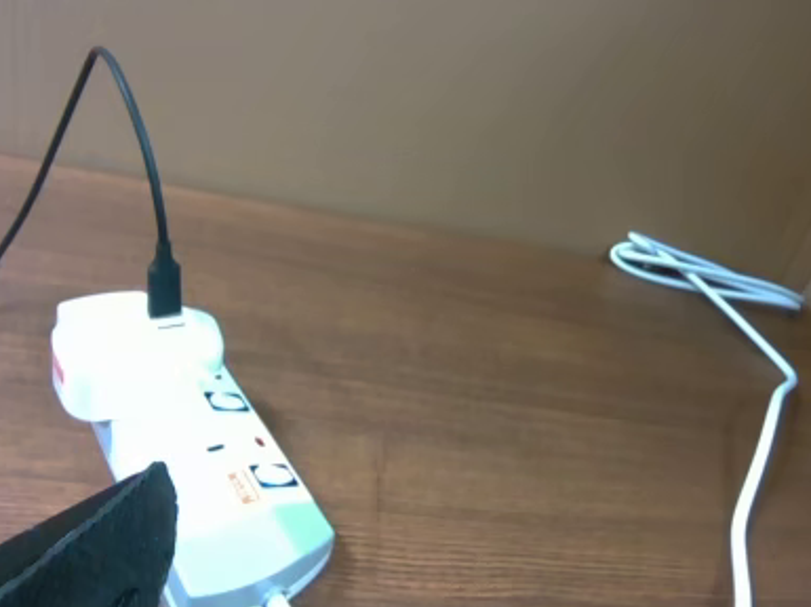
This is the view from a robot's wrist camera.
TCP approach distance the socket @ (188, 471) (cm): 15.3
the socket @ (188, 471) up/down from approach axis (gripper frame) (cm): down by 13.2
